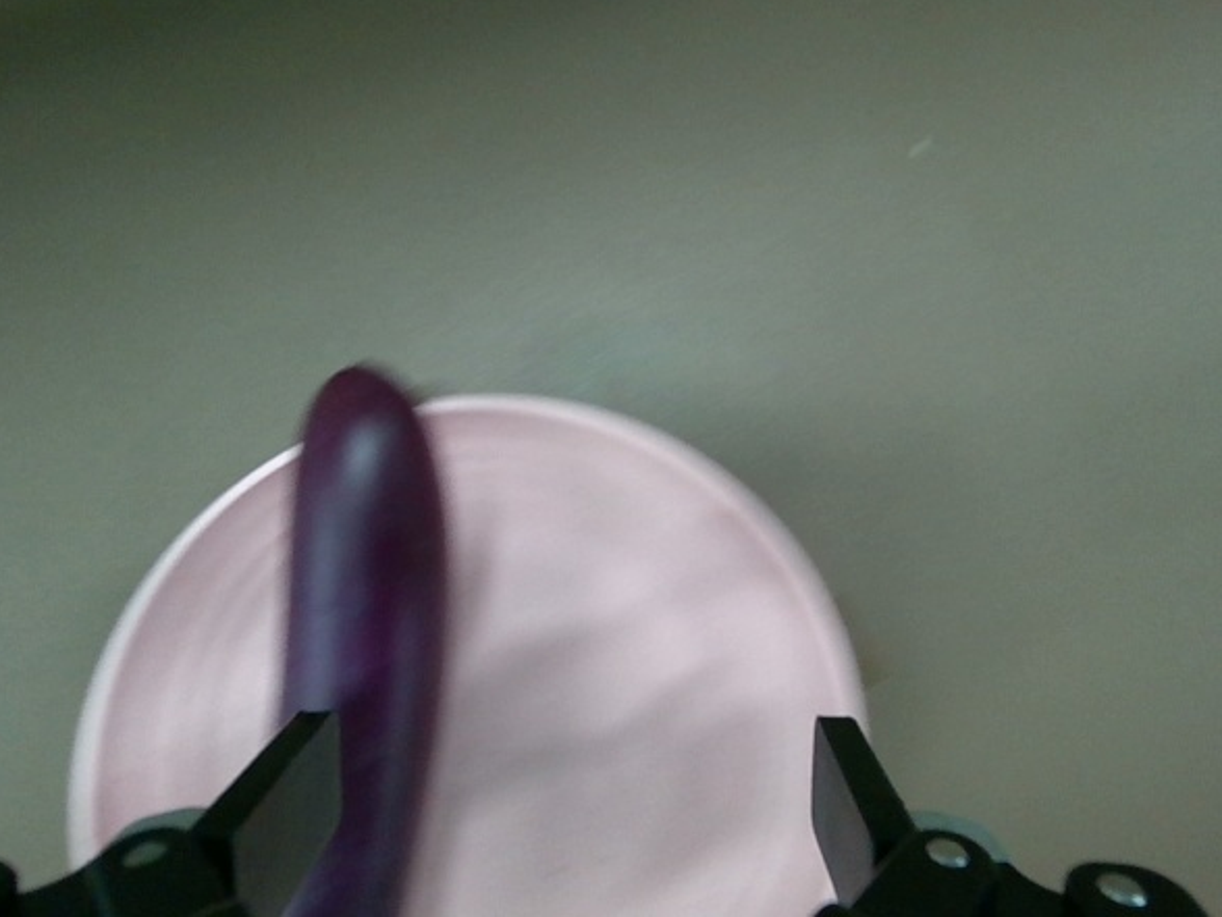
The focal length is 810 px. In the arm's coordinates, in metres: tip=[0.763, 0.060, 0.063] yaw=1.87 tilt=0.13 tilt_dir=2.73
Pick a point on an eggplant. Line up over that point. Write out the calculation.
Eggplant: pixel (366, 604)
Where the gripper would land: (574, 647)
Error right in the picture: about -0.046 m
Error up in the picture: about 0.024 m
Picture right, in the arm's axes = (cos(yaw), sin(yaw)) = (cos(1.87), sin(1.87)) = (-0.295, 0.956)
Picture up, in the arm's axes = (-sin(yaw), cos(yaw)) = (-0.956, -0.295)
Move = error right * picture right + error up * picture up = -0.046 * (-0.295, 0.956) + 0.024 * (-0.956, -0.295) = (-0.009, -0.051) m
Target = tip + move = (0.763, 0.060) + (-0.009, -0.051) = (0.754, 0.009) m
Length of the move = sqrt((-0.009)^2 + (-0.051)^2) = 0.052 m
Lined up before moving (within 0.02 m)? 0.052 >= 0.02, so no
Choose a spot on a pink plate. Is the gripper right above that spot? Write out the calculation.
Pink plate: pixel (649, 645)
Where the gripper would land: (574, 647)
Error right in the picture: about 0.022 m
Error up in the picture: about 0.000 m
Picture right, in the arm's axes = (cos(yaw), sin(yaw)) = (cos(1.87), sin(1.87)) = (-0.295, 0.956)
Picture up, in the arm's axes = (-sin(yaw), cos(yaw)) = (-0.956, -0.295)
Move = error right * picture right + error up * picture up = 0.022 * (-0.295, 0.956) + 0.000 * (-0.956, -0.295) = (-0.006, 0.021) m
Target = tip + move = (0.763, 0.060) + (-0.006, 0.021) = (0.757, 0.081) m
Length of the move = sqrt((-0.006)^2 + 0.021^2) = 0.022 m
Lined up (within 0.02 m)? 0.022 >= 0.02, so no
